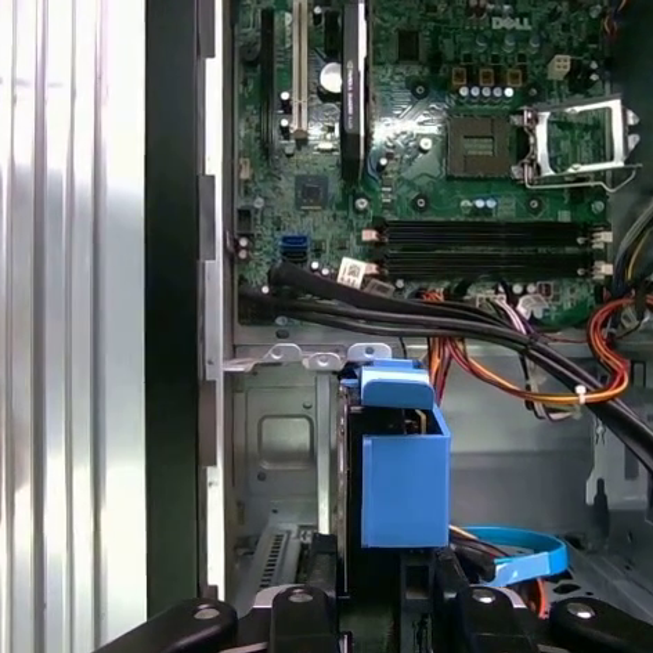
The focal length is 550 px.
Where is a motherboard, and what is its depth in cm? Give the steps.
Location: (429, 144)
Endpoints: (237, 161), (623, 163)
Apparent size = sqrt((623 - 237)**2 + (163 - 161)**2) = 386 px
Physical size ~ 24.3 cm
Distance from the camera = focal length * physical size / apparent size = 550 * 24.3 / 386 = 34.6 cm
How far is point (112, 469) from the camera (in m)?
0.366
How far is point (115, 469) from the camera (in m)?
0.366
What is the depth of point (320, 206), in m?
0.353
